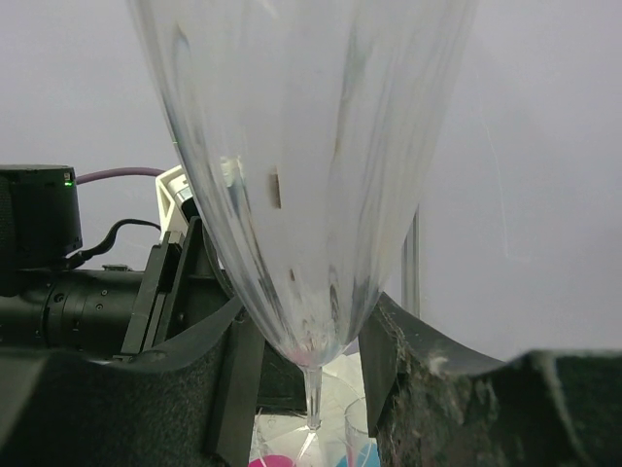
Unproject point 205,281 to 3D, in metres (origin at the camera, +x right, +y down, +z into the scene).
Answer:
(-0.062, 0.025, 0.218)

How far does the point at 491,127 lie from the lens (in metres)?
0.697

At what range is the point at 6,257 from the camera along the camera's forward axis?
21.0 centimetres

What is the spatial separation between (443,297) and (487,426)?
0.873 m

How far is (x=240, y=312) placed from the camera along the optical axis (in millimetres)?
107

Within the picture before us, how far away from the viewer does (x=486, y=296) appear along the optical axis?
0.765 m

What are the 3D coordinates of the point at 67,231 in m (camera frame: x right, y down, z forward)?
(-0.149, -0.004, 0.228)

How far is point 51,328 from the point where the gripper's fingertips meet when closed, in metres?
0.172

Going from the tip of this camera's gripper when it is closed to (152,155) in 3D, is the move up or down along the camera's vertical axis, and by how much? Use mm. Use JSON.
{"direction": "up", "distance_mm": 145}

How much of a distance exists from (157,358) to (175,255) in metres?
0.166

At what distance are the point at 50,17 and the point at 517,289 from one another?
87.8 cm

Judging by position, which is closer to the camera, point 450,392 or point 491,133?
point 450,392

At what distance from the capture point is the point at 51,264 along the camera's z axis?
22.8 cm

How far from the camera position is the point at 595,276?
23.32 inches

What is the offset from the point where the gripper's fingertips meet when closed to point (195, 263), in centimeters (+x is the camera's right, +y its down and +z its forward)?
(-6.9, -0.4, 7.5)

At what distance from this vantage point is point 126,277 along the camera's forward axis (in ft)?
0.764

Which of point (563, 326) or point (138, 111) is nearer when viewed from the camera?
point (138, 111)

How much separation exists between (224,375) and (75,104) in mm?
629

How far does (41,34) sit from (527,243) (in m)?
0.840

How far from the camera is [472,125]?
727mm

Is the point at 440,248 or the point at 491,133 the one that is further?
the point at 440,248

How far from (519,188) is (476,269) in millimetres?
186

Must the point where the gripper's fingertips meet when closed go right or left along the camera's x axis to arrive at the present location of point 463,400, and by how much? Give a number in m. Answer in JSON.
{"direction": "right", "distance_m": 0.019}

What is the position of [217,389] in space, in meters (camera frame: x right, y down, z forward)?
(-0.018, 0.027, 0.068)

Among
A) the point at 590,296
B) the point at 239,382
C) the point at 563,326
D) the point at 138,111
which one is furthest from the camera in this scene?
the point at 563,326

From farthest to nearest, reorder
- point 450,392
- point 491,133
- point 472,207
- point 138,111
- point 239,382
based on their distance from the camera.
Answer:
point 472,207 > point 491,133 > point 138,111 > point 239,382 > point 450,392

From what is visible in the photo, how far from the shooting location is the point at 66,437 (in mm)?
33
